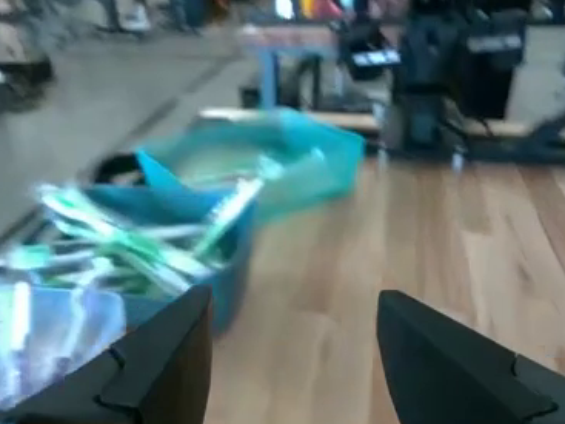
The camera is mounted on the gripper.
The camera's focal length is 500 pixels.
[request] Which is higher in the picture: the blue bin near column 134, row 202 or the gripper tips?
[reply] the blue bin near column 134, row 202
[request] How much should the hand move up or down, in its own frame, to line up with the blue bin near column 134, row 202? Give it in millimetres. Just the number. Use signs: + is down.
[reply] 97
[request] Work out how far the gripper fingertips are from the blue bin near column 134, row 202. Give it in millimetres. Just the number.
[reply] 446
